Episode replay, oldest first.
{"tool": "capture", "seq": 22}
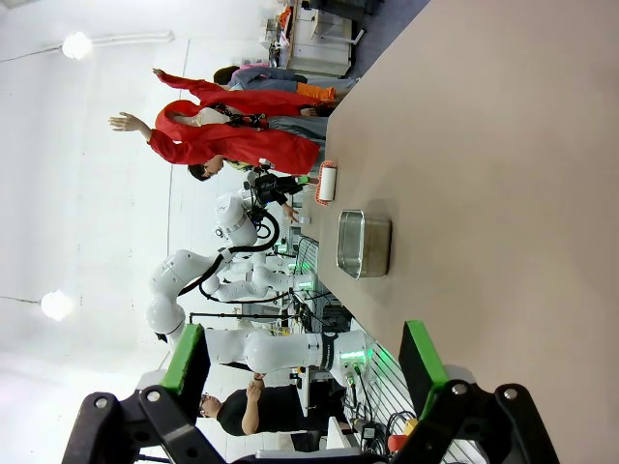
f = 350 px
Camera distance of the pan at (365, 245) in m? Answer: 0.60 metres.
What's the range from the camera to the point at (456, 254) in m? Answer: 0.41 metres.
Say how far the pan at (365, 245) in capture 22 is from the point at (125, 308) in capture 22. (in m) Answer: 4.73 metres.
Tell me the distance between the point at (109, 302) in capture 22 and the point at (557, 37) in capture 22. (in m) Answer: 5.19 metres.
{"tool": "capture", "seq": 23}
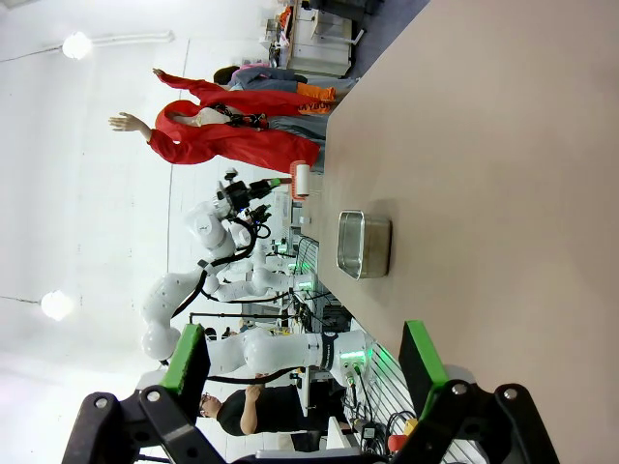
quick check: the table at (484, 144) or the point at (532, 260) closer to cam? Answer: The point at (532, 260).
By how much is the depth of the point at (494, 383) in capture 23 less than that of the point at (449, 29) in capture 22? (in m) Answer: 0.10 metres.
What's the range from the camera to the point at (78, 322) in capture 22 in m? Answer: 4.13 metres.
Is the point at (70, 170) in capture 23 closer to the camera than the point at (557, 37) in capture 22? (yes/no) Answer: No.
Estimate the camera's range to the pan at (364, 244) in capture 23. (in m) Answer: 0.60 metres.
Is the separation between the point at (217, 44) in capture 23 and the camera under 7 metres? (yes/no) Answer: Yes.
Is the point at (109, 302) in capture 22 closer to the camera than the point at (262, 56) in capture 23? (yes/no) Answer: Yes.
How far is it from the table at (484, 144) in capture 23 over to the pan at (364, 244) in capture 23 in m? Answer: 0.29 metres.
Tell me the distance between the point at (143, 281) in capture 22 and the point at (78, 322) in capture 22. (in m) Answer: 1.21 metres.
